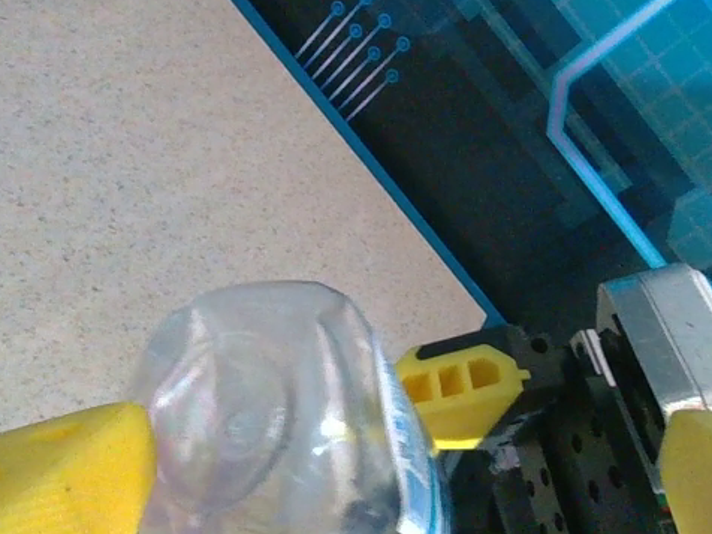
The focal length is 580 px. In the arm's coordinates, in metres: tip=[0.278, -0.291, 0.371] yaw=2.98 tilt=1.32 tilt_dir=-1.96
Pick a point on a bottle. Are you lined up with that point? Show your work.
Bottle: at (298, 471)
Where the gripper would land if it went straight down: (371, 454)
Gap right in the image ≈ -0.010 m
Gap up in the image ≈ -0.005 m
Image right, in the arm's axes = (cos(yaw), sin(yaw)) = (cos(2.98), sin(2.98)) = (-0.987, 0.161)
Image up, in the arm's axes = (-sin(yaw), cos(yaw)) = (-0.161, -0.987)
Move = gap right × image right + gap up × image up = -0.010 × (-0.987, 0.161) + (-0.005) × (-0.161, -0.987) = (0.011, 0.003) m
New position = tip + move = (0.278, -0.291) + (0.011, 0.003) = (0.289, -0.288) m
Distance to move = √(0.011² + 0.003²) = 0.011 m
Lined up (within 0.02 m)? 0.011 < 0.02, so yes
